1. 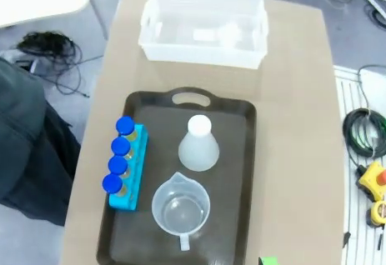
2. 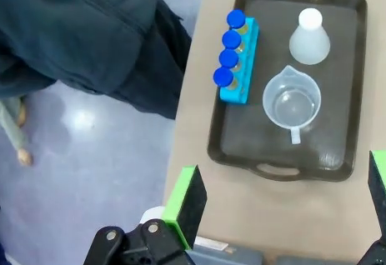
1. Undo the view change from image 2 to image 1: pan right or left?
left
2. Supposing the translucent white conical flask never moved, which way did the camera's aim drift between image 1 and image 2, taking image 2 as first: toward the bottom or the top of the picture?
the top
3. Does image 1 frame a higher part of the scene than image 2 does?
yes
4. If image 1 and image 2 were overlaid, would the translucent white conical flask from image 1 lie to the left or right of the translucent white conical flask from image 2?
left
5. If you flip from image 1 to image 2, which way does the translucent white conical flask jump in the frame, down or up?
up
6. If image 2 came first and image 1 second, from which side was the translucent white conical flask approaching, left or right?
right
